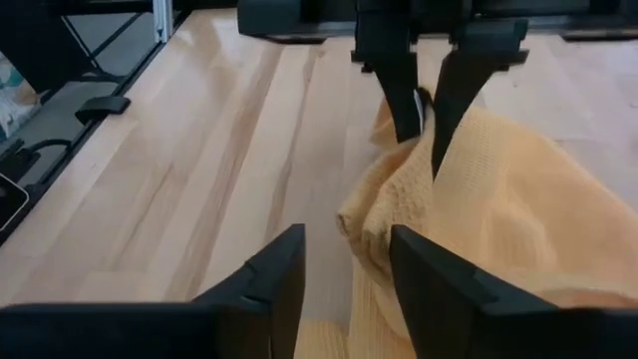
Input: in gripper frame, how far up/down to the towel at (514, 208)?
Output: Down: 38mm.
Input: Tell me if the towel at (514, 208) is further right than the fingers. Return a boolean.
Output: True
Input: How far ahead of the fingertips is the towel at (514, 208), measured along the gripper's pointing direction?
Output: Approximately 102mm.
